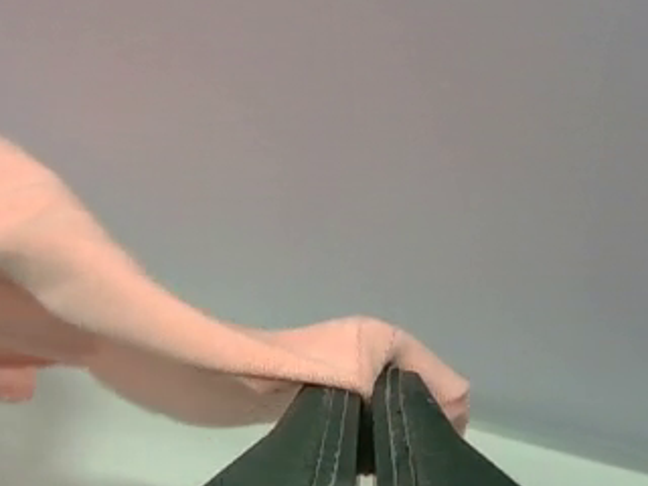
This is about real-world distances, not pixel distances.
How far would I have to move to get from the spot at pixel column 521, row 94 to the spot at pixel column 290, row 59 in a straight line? Approx. 17 cm
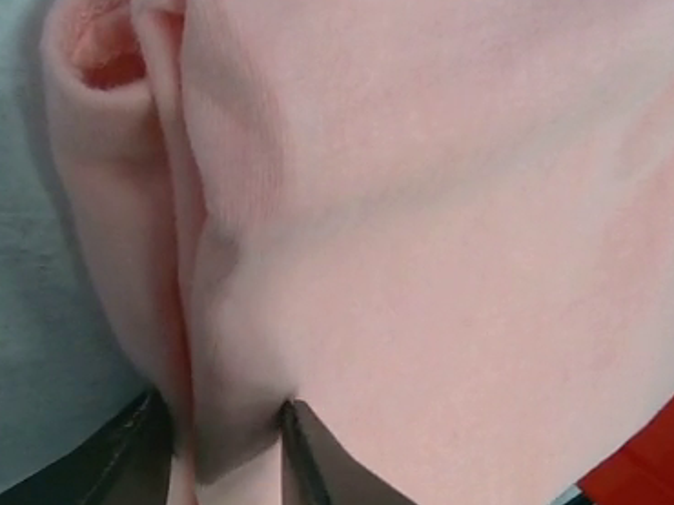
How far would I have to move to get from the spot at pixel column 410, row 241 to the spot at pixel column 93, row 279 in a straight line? Approx. 6 cm
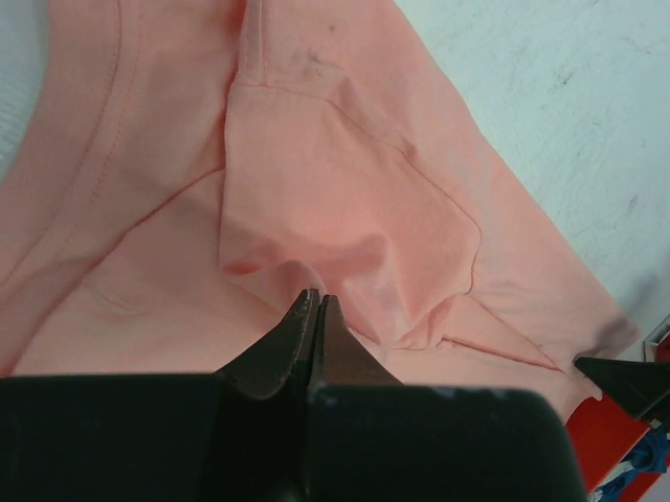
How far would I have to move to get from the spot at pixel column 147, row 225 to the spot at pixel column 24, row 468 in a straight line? Approx. 15 cm
